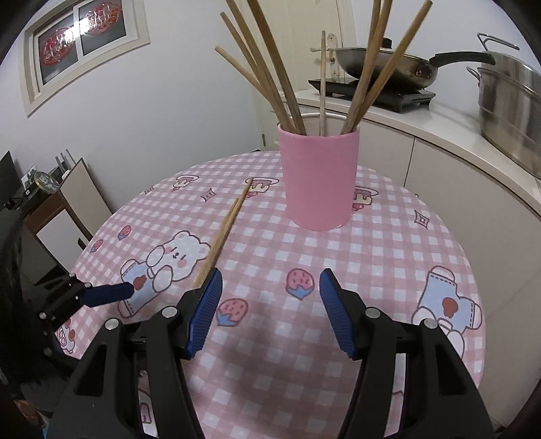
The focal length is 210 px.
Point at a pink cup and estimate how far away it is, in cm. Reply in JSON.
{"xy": [318, 166], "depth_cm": 17.3}
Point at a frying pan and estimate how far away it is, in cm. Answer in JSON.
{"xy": [414, 73], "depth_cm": 31.1}
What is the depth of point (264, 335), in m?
0.150
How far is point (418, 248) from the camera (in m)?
0.183
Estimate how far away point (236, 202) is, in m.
0.279
